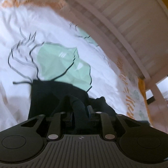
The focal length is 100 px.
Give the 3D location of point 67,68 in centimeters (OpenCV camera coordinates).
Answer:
(-5.0, -4.9, 29.2)

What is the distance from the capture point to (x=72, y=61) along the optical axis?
0.333m

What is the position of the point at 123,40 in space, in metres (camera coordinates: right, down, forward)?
(0.440, -0.477, 0.915)

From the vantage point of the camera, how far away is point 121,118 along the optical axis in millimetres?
82

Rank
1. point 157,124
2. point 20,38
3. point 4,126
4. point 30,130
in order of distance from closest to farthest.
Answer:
point 30,130
point 4,126
point 20,38
point 157,124

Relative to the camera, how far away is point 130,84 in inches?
31.23

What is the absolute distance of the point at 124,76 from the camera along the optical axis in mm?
777

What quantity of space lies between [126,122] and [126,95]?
0.518m

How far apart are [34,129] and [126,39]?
113.9 centimetres

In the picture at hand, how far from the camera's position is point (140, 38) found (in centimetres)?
87.9

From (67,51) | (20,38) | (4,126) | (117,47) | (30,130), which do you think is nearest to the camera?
(30,130)

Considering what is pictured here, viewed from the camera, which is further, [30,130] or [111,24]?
[111,24]

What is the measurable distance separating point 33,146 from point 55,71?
0.217 meters

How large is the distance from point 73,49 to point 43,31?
146 millimetres

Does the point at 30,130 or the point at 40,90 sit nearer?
the point at 30,130

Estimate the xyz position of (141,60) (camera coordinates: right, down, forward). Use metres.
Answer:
(0.722, -0.303, 1.029)

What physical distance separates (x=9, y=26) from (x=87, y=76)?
324mm

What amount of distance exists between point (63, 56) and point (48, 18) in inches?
11.48

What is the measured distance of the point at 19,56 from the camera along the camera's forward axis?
0.174 m

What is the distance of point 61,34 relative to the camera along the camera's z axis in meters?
0.384

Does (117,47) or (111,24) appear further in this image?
(117,47)

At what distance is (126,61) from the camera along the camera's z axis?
3.384 feet

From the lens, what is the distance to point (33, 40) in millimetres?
251
